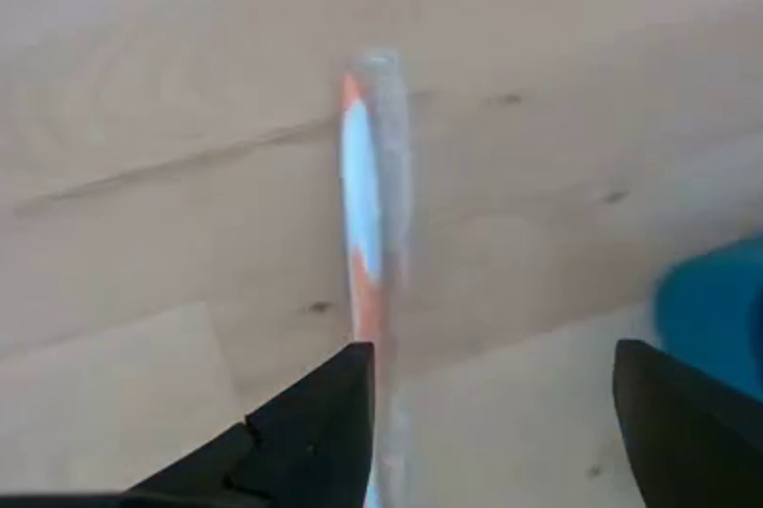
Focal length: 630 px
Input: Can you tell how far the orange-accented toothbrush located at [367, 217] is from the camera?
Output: ~21.5 centimeters
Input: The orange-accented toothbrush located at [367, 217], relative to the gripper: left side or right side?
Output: left
